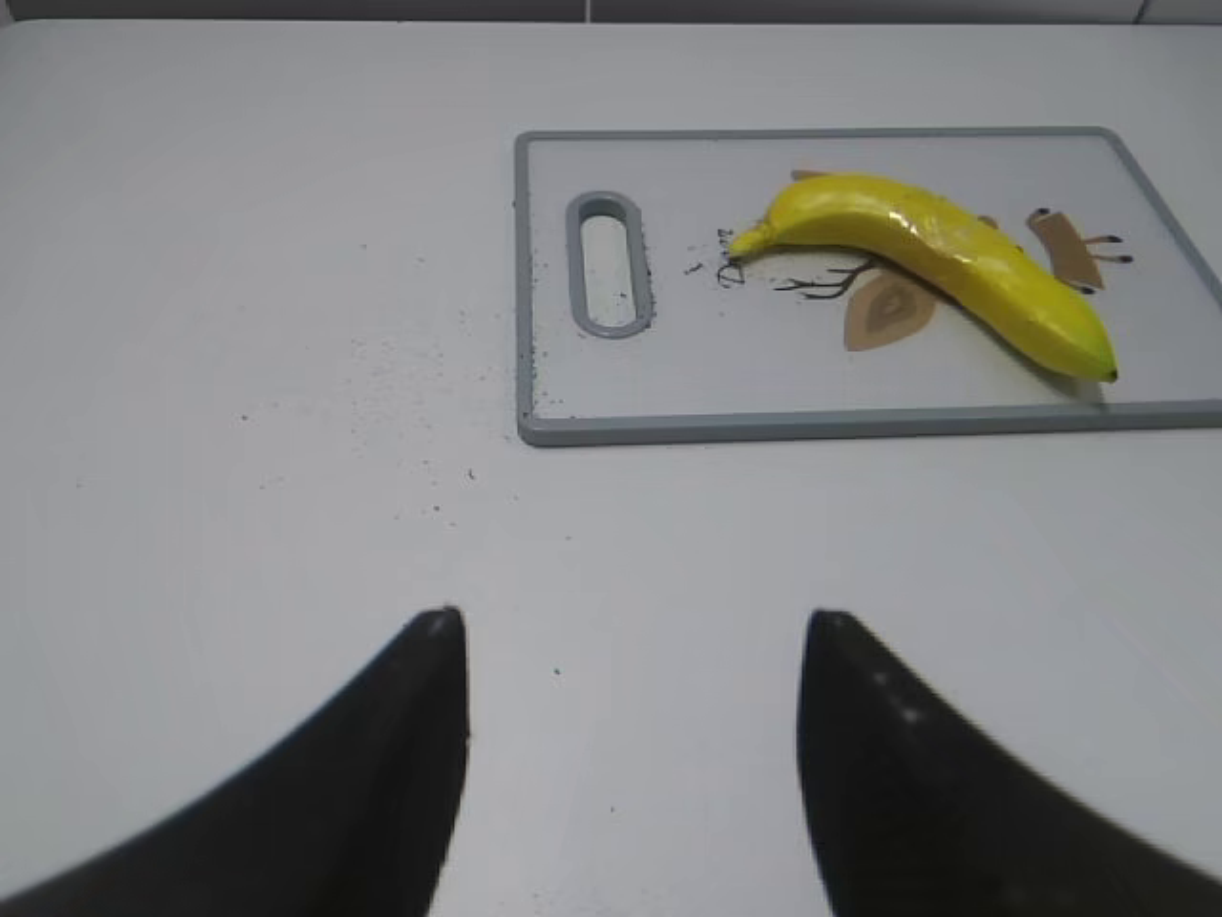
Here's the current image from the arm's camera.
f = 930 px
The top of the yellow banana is 3.9 centimeters above the table.
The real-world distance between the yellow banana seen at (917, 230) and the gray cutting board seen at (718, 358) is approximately 11.8 centimeters.
